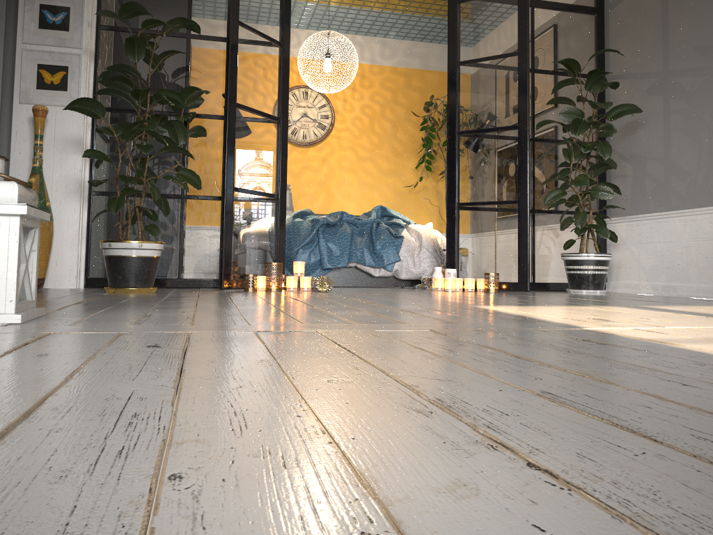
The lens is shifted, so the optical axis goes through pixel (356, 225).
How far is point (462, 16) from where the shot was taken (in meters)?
4.83

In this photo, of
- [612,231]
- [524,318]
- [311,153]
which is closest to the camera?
[524,318]

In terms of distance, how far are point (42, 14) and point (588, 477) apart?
175 inches

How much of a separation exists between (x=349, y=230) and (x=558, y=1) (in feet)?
8.42

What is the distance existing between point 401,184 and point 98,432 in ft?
22.8

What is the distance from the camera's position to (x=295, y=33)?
23.9ft

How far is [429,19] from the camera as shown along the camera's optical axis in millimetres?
6978

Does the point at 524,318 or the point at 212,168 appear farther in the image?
the point at 212,168

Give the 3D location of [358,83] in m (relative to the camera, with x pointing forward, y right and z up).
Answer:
(7.44, 0.02, 1.71)

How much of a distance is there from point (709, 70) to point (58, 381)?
4.42m

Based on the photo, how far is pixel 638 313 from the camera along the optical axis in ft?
8.12

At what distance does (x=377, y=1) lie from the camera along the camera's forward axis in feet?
21.4

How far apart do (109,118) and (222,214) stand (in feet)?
3.65

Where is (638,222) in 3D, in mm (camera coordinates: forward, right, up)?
(4715, 2155, 22)

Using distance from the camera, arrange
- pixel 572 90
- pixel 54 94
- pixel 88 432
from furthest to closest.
pixel 572 90
pixel 54 94
pixel 88 432

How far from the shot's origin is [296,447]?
57 centimetres

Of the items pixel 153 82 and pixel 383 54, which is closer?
pixel 153 82

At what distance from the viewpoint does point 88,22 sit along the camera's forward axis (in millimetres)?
4080

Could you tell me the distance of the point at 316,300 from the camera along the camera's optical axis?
3.00 m

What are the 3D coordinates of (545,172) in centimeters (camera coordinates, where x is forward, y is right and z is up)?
(499, 153, 43)

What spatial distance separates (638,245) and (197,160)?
3349 mm

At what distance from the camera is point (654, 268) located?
452 centimetres
